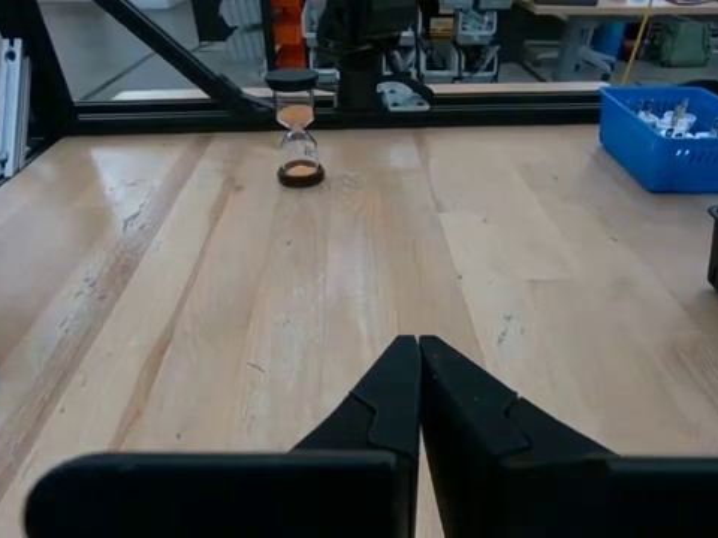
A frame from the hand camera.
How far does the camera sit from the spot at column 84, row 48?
The depth is 320.1 centimetres.
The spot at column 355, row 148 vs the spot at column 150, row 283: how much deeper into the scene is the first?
The spot at column 355, row 148 is farther by 19.5 centimetres.
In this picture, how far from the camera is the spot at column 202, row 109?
That's 59.9 centimetres.
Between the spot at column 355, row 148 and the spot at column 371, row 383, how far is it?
That's roughly 48.9 centimetres.
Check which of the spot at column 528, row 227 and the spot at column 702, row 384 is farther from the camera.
The spot at column 528, row 227, it's more distant.
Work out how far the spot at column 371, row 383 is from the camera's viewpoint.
8.0 centimetres from the camera.
